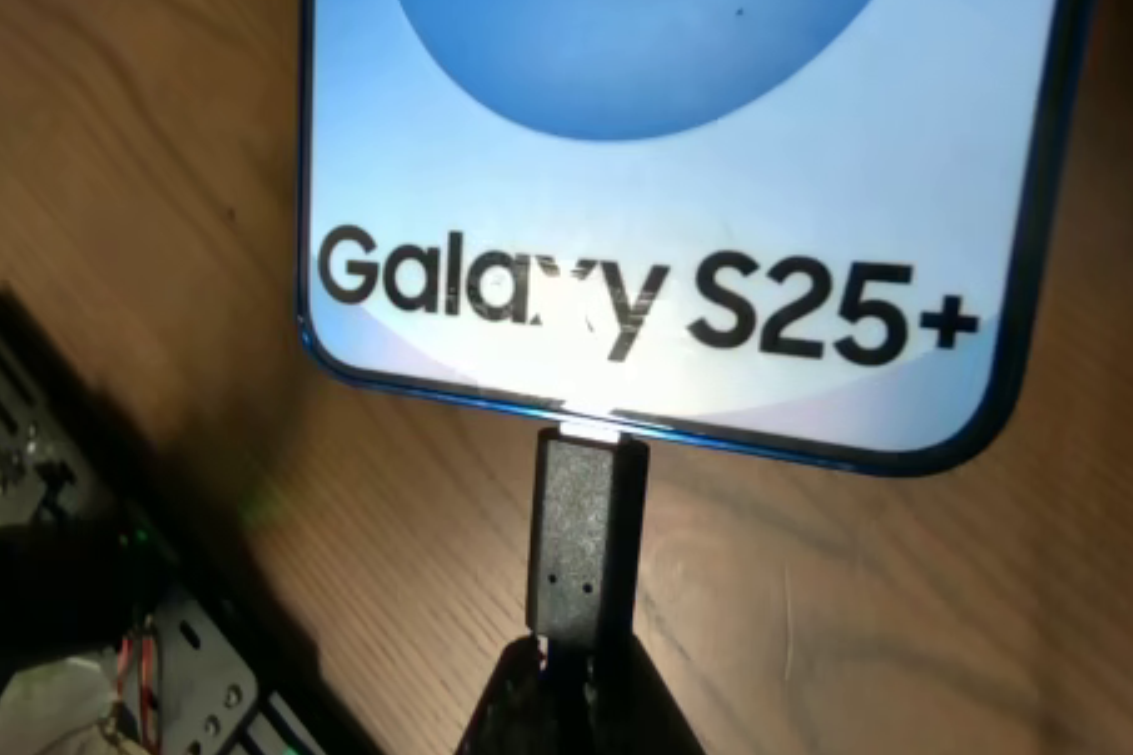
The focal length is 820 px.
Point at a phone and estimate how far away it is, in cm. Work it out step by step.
Position in the image: (684, 171)
Edge pixels: (301, 217), (1049, 217)
Size in pixels = 1049 − 301 = 748 px
Actual size ≈ 7.9 cm
Distance from the camera = focal length × actual size ÷ size in pixels = 820 × 7.9 ÷ 748 = 8.7 cm
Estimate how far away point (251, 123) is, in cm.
39.3
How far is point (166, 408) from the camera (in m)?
0.413
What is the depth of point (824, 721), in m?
0.275
